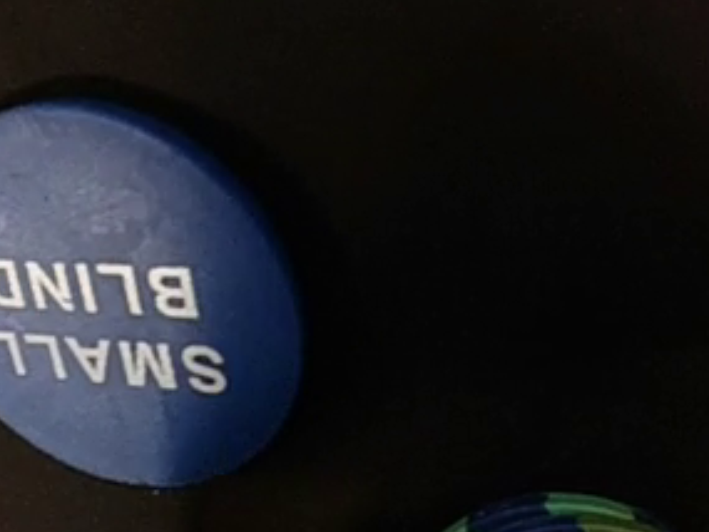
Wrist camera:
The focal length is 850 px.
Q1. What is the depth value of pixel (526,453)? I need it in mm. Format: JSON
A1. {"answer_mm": 94}

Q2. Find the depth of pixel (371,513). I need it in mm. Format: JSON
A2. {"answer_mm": 100}

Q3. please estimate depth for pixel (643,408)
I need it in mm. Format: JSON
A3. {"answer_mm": 89}

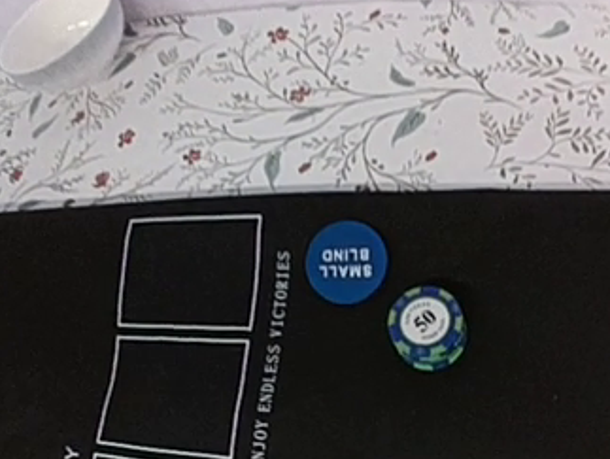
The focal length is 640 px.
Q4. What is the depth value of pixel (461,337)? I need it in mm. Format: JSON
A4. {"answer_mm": 328}

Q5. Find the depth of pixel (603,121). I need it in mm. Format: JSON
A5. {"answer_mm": 380}

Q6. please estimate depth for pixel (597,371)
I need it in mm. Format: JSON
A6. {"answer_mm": 301}

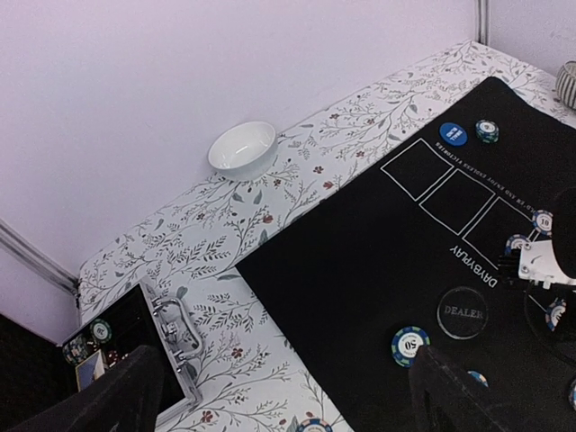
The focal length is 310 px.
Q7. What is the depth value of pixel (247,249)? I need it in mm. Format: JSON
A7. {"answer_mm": 440}

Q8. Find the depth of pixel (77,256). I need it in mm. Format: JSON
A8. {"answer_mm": 526}

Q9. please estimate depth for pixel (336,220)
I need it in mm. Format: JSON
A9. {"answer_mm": 408}

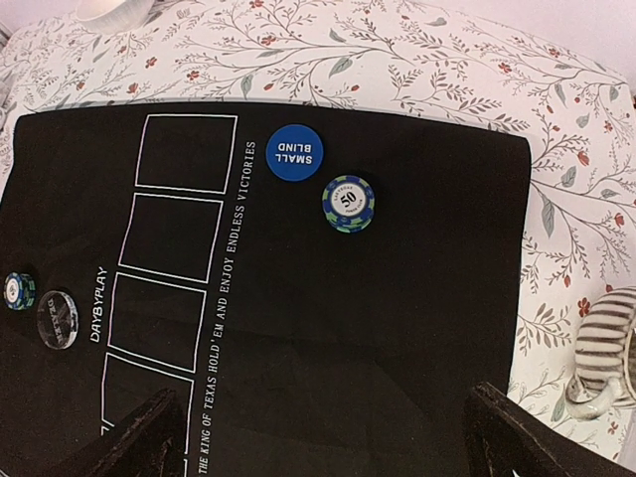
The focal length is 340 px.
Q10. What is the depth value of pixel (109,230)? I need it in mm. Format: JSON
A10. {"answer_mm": 285}

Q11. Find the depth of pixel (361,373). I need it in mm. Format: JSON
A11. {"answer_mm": 242}

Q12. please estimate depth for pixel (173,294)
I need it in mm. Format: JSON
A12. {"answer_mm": 267}

